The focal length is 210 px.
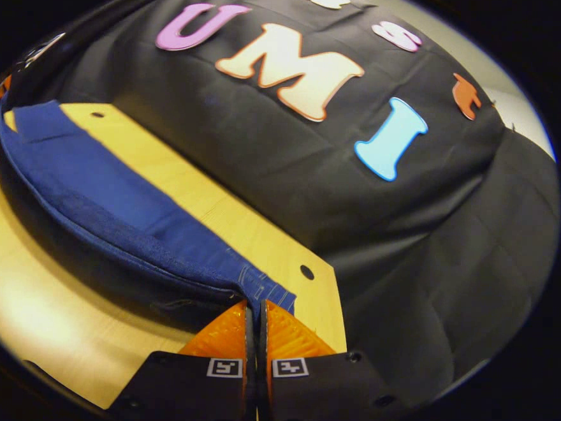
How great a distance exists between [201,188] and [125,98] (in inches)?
18.59

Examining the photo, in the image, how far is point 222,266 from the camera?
1.107 ft

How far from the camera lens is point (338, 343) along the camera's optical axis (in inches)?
14.46

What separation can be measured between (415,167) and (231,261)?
576 millimetres

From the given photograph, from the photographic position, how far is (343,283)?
764 millimetres

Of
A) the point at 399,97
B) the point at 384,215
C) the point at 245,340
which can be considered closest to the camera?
the point at 245,340

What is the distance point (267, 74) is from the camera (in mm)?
393

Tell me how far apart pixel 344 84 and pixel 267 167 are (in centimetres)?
32.9

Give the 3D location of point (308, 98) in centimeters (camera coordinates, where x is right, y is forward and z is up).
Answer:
(7.7, 42.2, 30.7)

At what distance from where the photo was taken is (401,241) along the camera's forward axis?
65.4 cm

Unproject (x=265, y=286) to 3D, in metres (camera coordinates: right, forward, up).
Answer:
(-0.027, 0.374, -0.168)

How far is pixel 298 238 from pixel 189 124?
517 mm

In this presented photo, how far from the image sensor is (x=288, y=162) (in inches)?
20.16

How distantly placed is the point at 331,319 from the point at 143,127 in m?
0.837

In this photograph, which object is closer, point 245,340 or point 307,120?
point 245,340

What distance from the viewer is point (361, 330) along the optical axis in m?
0.635

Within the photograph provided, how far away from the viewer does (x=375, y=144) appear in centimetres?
47.1

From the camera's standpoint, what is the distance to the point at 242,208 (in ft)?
1.865

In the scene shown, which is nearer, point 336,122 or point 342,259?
point 336,122

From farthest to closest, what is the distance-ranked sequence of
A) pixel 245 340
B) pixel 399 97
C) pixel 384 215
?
pixel 384 215 → pixel 399 97 → pixel 245 340

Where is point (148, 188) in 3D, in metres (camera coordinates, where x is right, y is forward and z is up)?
(-0.263, 0.345, 0.052)

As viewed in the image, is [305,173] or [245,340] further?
[305,173]

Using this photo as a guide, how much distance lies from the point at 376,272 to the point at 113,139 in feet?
3.314
